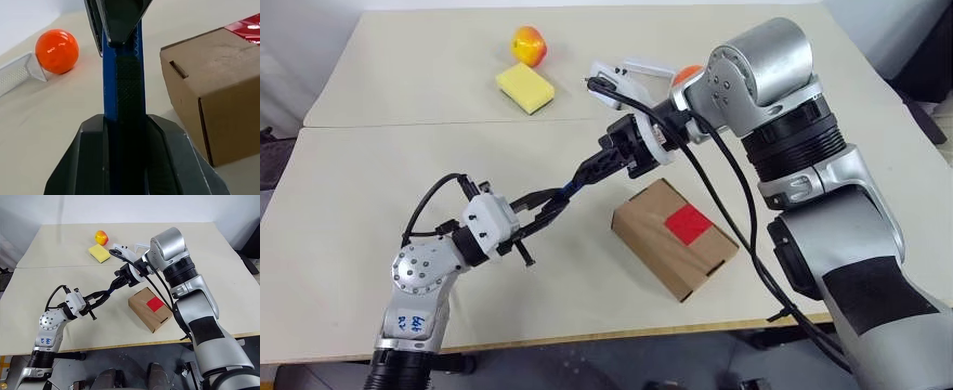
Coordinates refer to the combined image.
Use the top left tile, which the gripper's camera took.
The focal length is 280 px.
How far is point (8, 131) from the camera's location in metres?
0.34

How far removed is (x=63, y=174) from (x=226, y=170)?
15.1 centimetres

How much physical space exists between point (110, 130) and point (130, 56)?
26mm

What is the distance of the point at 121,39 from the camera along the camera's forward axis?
9.3cm

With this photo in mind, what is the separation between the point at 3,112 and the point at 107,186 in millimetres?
384

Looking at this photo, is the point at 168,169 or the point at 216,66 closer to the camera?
the point at 168,169

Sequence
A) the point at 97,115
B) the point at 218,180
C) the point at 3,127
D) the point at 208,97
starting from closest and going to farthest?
the point at 218,180 < the point at 97,115 < the point at 208,97 < the point at 3,127

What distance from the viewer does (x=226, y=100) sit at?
17.2cm

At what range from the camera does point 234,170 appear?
18.7 centimetres

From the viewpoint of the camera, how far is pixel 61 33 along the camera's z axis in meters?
0.43

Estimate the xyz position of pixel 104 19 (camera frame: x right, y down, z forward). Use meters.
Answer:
(-0.009, -0.026, 0.091)

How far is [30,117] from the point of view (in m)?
0.35

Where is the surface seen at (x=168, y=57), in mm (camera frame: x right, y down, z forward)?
(31, -33, 233)

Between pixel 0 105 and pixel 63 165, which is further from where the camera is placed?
pixel 0 105

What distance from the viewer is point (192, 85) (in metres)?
0.18

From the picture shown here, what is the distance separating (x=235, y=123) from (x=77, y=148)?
0.14 m

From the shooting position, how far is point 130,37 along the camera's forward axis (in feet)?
0.32

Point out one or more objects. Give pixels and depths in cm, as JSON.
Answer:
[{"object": "blue cutter", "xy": [122, 117], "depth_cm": 8.5}, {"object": "orange ball", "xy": [56, 51], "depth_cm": 41.5}, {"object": "small white goal", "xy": [8, 81], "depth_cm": 42.0}]
